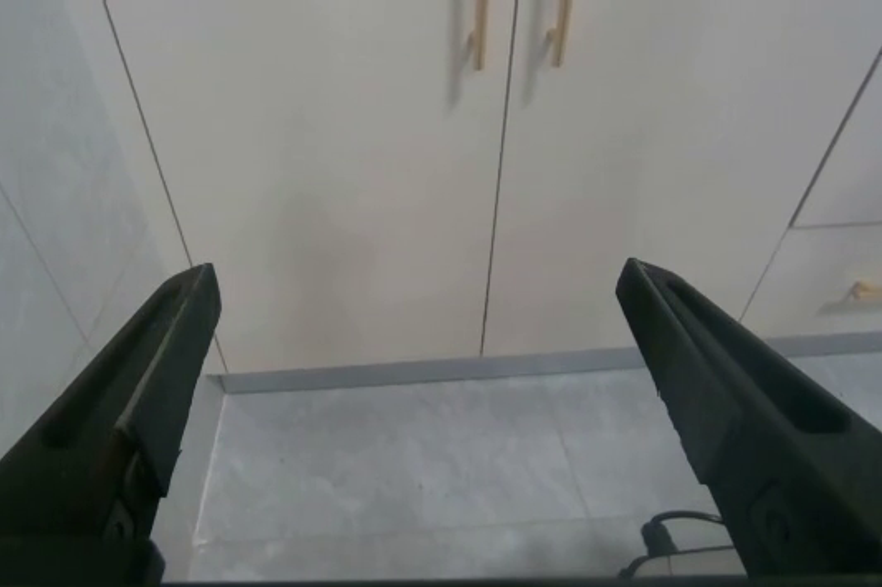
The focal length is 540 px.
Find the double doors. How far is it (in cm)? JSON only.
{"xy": [351, 166], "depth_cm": 65.4}
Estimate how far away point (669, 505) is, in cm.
79.1
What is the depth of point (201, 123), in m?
0.607
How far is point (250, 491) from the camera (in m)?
0.831
